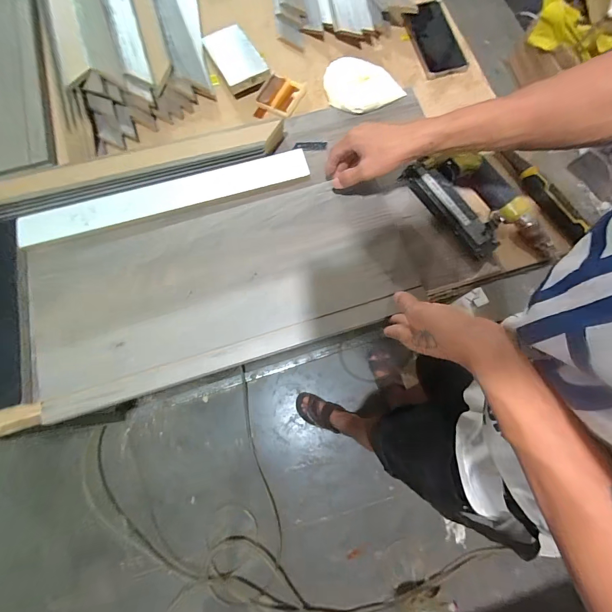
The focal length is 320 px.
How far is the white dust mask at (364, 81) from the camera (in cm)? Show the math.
Edge pixels: (325, 91), (405, 91)
Real size parallel to the image plane ≈ 14.3 cm
Size in pixels = 405 − 325 = 80 px
Depth = focal length × real size / size in pixels = 320 × 14.3 / 80 = 57.2 cm
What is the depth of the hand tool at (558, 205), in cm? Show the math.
Edge pixels: (524, 170), (581, 237)
Real size parallel to the image plane ≈ 13.4 cm
Size in pixels = √((581 − 524)² + (237 − 170)²) = 88 px
Depth = focal length × real size / size in pixels = 320 × 13.4 / 88 = 48.7 cm
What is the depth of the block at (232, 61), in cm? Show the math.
Edge pixels: (219, 30), (256, 90)
Real size parallel to the image plane ≈ 13.1 cm
Size in pixels = √((256 − 219)² + (90 − 30)²) = 70 px
Depth = focal length × real size / size in pixels = 320 × 13.1 / 70 = 59.9 cm
